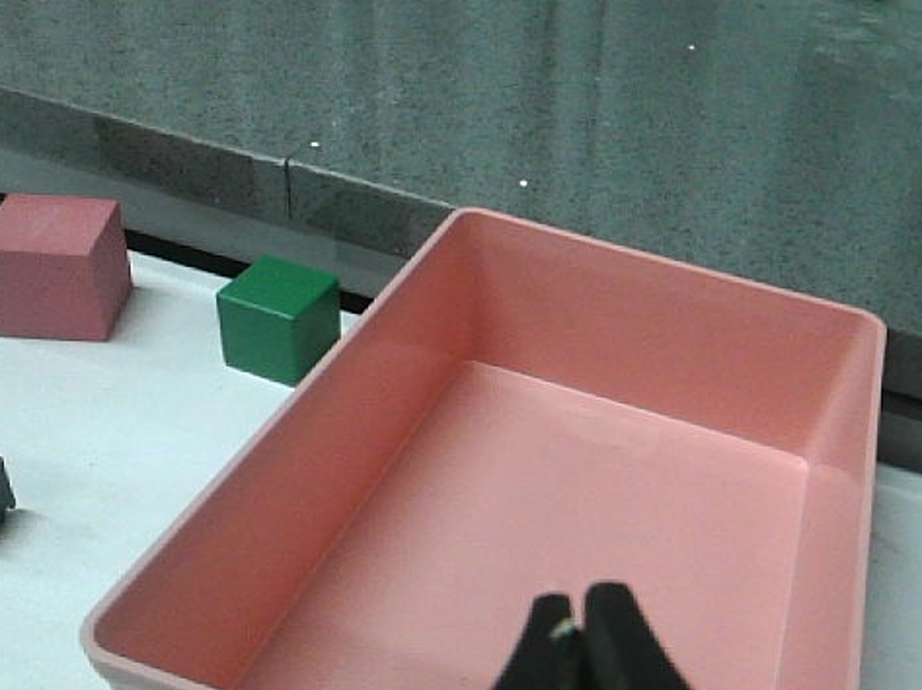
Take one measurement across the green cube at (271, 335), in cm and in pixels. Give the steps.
Real span ≈ 6.7 cm
Edge pixels: (259, 375), (293, 264)
Span in pixels = √((293 − 259)² + (375 − 264)²) = 116 px
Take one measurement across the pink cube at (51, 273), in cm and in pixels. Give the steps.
Real span ≈ 8.0 cm
Edge pixels: (51, 197), (51, 338)
Span in pixels = 338 − 197 = 141 px
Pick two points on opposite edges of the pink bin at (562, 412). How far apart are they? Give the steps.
Real span ≈ 25.1 cm
Edge pixels: (182, 517), (865, 568)
Span in pixels = √((865 − 182)² + (568 − 517)²) = 685 px
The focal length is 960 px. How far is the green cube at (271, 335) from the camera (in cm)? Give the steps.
Distance from the camera = focal length × real span ÷ span in pixels = 960 × 6.7 ÷ 116 = 55.4 cm
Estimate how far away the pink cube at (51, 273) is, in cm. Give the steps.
Distance from the camera = focal length × real span ÷ span in pixels = 960 × 8.0 ÷ 141 = 54.5 cm
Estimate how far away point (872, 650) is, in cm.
46.2
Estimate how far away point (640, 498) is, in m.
0.512
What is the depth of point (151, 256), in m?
0.635
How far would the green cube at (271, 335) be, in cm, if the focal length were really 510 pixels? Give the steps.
Distance from the camera = focal length × real span ÷ span in pixels = 510 × 6.7 ÷ 116 = 29.5 cm
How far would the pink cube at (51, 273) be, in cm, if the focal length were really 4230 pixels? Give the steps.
Distance from the camera = focal length × real span ÷ span in pixels = 4230 × 8.0 ÷ 141 = 240.0 cm
